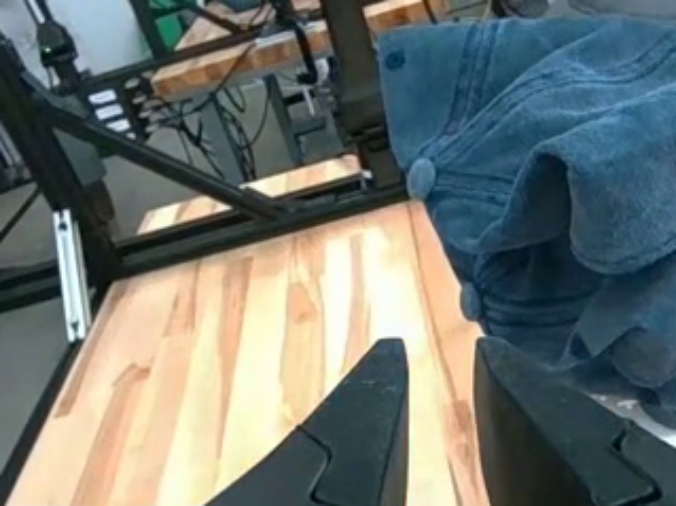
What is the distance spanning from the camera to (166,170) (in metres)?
0.81

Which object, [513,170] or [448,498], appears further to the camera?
[448,498]

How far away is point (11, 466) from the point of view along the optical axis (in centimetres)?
62.8

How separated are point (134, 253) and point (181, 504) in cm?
44.8

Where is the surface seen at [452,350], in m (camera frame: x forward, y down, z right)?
(0.574, 0.082, 0.097)

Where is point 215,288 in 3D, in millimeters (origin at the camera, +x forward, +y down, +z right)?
(792, 40, -137)

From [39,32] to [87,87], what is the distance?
180 mm

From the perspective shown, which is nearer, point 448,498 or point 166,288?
point 448,498

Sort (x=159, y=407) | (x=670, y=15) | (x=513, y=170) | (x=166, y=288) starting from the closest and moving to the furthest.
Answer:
(x=513, y=170)
(x=670, y=15)
(x=159, y=407)
(x=166, y=288)

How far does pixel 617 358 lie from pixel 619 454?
0.555 feet

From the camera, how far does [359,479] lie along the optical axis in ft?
0.21

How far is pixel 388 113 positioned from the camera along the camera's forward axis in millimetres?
308

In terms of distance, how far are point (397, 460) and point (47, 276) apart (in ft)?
3.05

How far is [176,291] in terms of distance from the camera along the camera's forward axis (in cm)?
81.5

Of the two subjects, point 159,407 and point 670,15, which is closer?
point 670,15

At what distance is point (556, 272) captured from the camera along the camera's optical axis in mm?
270

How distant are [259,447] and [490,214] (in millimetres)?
370

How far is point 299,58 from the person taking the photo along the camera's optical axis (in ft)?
5.87

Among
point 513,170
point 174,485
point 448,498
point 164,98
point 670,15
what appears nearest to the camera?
point 513,170

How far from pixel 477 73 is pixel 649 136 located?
0.399ft

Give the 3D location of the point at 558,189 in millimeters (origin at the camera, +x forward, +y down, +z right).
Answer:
(206, -19, 68)

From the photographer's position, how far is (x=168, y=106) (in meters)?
1.89

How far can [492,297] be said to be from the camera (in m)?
0.29
